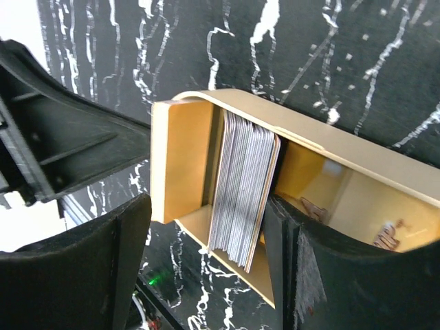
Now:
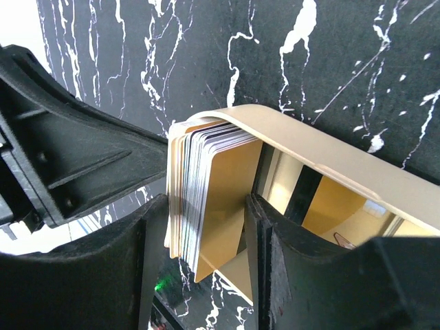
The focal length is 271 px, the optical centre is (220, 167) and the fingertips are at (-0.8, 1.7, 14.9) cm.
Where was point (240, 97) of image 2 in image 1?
[220, 85]
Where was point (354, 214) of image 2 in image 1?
[315, 178]
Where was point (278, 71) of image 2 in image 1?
[250, 59]
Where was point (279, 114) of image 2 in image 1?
[251, 95]
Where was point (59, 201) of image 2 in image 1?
[50, 177]
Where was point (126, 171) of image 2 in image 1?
[112, 152]
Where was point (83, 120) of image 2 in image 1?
[72, 103]
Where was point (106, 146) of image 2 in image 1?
[94, 129]
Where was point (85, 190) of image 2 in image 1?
[75, 169]
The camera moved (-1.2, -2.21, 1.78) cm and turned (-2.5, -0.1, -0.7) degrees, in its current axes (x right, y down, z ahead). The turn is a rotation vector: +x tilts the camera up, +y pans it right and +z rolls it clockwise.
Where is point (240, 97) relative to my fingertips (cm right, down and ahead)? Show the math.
Same point in image 1: (220, 85)
Lens distortion: small
With the camera's turn undone = (220, 85) rotated by (2.5, 0.1, 0.7) degrees = (222, 72)
Shift in y = 72 - 97 = -25 px
Pixels from centre = 72 - 167 = -95 px
Depth = (focal length * move down - pixels from centre * move ahead) / shift = (271 * (-2.21) - (-95) * 1.78) / (-25) = (-598.91 - (-169.1)) / (-25) = -429.81 / (-25) = 17.2 cm
Right of the camera = (x - centre x) * depth / focal length = (240 - 220) * 17.2 / 271 = 1.3 cm
Down from the camera = (y - centre y) * depth / focal length = (97 - 167) * 17.2 / 271 = -4.4 cm
Offset = (right, down, depth) - fingertips = (1.3, -4.4, 17.2) - (-0.8, 1.7, 14.9) = (2.1, -6.1, 2.3) cm
Is that point where the fingertips would close? no
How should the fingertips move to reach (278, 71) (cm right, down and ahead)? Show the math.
Same point in image 1: (250, 59)
Lens distortion: small
With the camera's turn undone = (250, 59) rotated by (2.5, 0.1, 0.7) degrees = (252, 45)
Shift in x = 252 - 278 = -26 px
Pixels from centre = 252 - 220 = 32 px
Depth = (focal length * move right - pixels from centre * move ahead) / shift = (271 * (-1.2) - 32 * 1.78) / (-26) = (-325.2 - 56.96) / (-26) = -382.16 / (-26) = 14.7 cm
Right of the camera = (x - centre x) * depth / focal length = (278 - 220) * 14.7 / 271 = 3.1 cm
Down from the camera = (y - centre y) * depth / focal length = (71 - 167) * 14.7 / 271 = -5.2 cm
Offset = (right, down, depth) - fingertips = (3.1, -5.2, 14.7) - (-0.8, 1.7, 14.9) = (3.9, -6.9, -0.2) cm
Is that point where the fingertips would close? no
